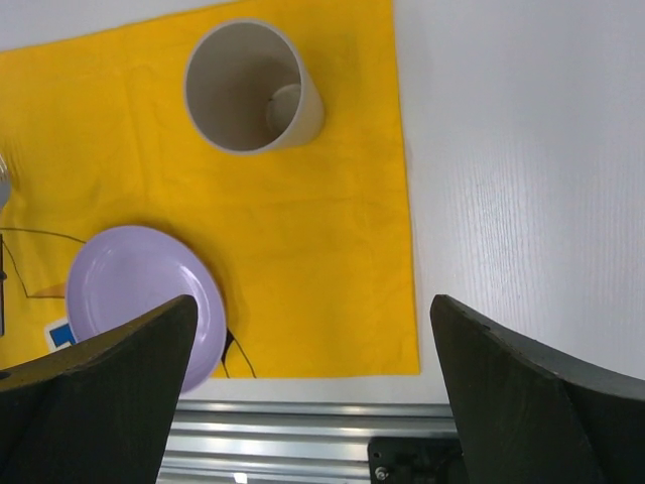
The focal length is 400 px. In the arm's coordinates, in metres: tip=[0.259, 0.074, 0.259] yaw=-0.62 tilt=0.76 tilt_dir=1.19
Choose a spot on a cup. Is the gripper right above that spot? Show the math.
Cup: pixel (254, 103)
Where the gripper would land: (371, 232)
Gap right in the picture ≈ -0.105 m
Gap up in the picture ≈ 0.119 m
Picture right, in the arm's axes = (cos(yaw), sin(yaw)) = (cos(-0.62), sin(-0.62)) = (0.814, -0.581)
Picture up, in the arm's axes = (-sin(yaw), cos(yaw)) = (0.581, 0.814)
Move = gap right * picture right + gap up * picture up = -0.105 * (0.814, -0.581) + 0.119 * (0.581, 0.814) = (-0.016, 0.158) m
Goal = tip + move = (0.259, 0.074) + (-0.016, 0.158) = (0.243, 0.232) m
Length of the move = sqrt((-0.016)^2 + 0.158^2) = 0.159 m
Lined up (within 0.02 m)? 0.159 >= 0.02, so no
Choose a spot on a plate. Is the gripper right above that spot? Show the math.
Plate: pixel (133, 267)
Where the gripper would land: (371, 232)
Gap right in the picture ≈ -0.266 m
Gap up in the picture ≈ -0.047 m
Picture right, in the arm's axes = (cos(yaw), sin(yaw)) = (cos(-0.62), sin(-0.62)) = (0.814, -0.581)
Picture up, in the arm's axes = (-sin(yaw), cos(yaw)) = (0.581, 0.814)
Move = gap right * picture right + gap up * picture up = -0.266 * (0.814, -0.581) + (-0.047) * (0.581, 0.814) = (-0.244, 0.116) m
Goal = tip + move = (0.259, 0.074) + (-0.244, 0.116) = (0.015, 0.190) m
Length of the move = sqrt((-0.244)^2 + 0.116^2) = 0.270 m
Lined up (within 0.02 m)? 0.270 >= 0.02, so no
